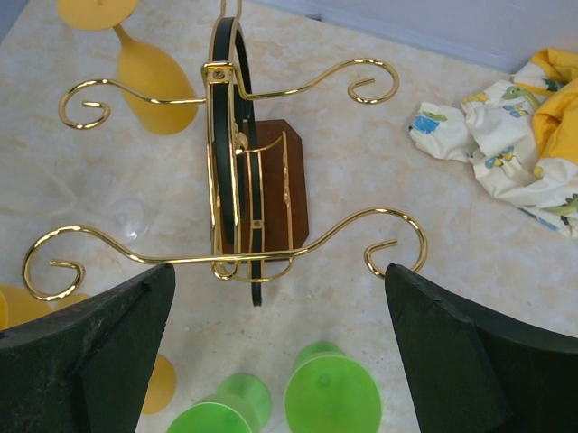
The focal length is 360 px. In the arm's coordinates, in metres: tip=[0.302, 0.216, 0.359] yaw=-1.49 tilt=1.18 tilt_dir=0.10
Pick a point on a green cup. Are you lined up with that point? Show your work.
Green cup: at (331, 394)
Where the gripper would land, going straight down: (294, 311)
Gap right in the image ≈ 0.035 m
Gap up in the image ≈ -0.079 m
Image right, in the arm's axes = (cos(yaw), sin(yaw)) = (cos(-1.49), sin(-1.49)) = (0.081, -0.997)
Image up, in the arm's axes = (-sin(yaw), cos(yaw)) = (0.997, 0.081)
Move = gap right * image right + gap up * image up = 0.035 * (0.081, -0.997) + (-0.079) * (0.997, 0.081) = (-0.076, -0.041) m
New position = tip + move = (0.302, 0.216) + (-0.076, -0.041) = (0.226, 0.175) m
Length of the move = sqrt((-0.076)^2 + (-0.041)^2) = 0.086 m
Lined up (within 0.02 m)? 0.086 >= 0.02, so no
